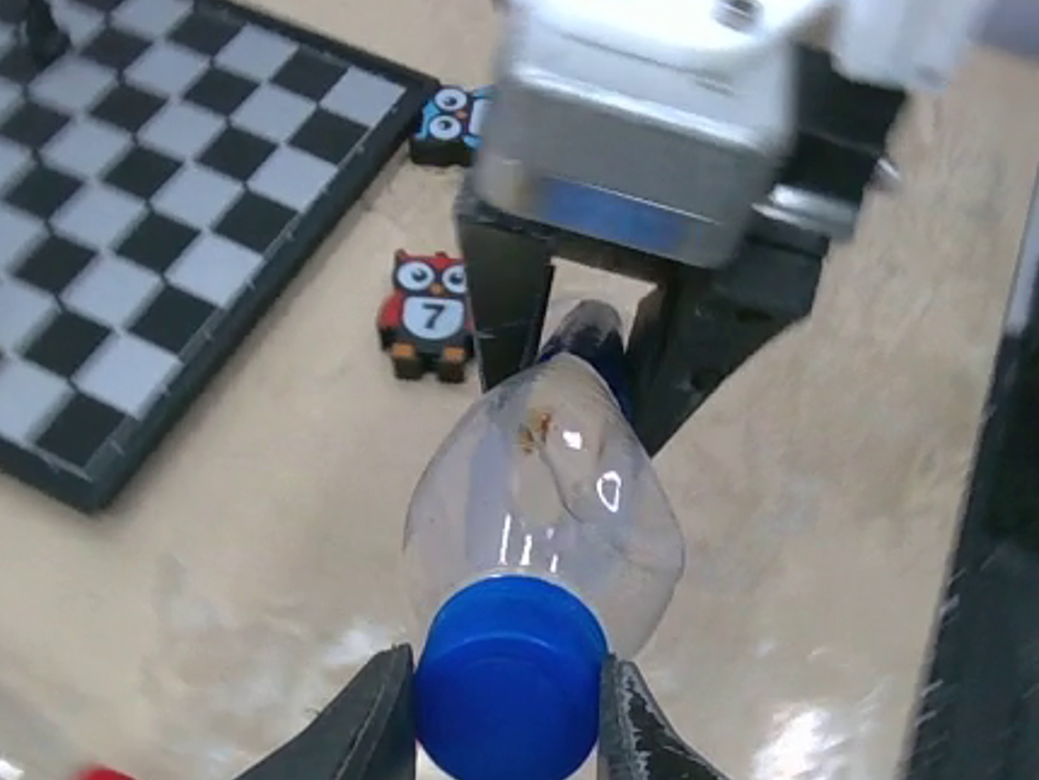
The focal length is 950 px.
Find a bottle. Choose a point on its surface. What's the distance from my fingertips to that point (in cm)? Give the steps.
Where the fingertips would meet: at (504, 672), depth ≈ 14.8 cm
Bottle: at (544, 551), depth ≈ 16.8 cm
Ahead = object depth − fingertip depth = 16.8 − 14.8 = 2.0 cm
Right of the fingertips ≈ 0.6 cm
Down from the fingertips ≈ -1.8 cm
Distance = √(ahead² + right² + down²) = √(2.0² + 0.6² + (-1.8)²) = 2.8 cm
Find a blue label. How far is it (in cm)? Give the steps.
Pixel: (581, 208)
Edge pixels: (544, 199), (681, 238)
Span in the image = √((681 − 544)² + (238 − 199)²) = 142 px
Actual span ≈ 2.2 cm
Depth = focal length × actual span / span in the image = 950 × 2.2 / 142 = 14.7 cm
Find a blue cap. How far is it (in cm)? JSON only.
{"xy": [506, 689], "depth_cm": 13.9}
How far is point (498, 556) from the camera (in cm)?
16.6
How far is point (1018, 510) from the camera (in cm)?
45.2
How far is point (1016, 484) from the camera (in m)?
0.46
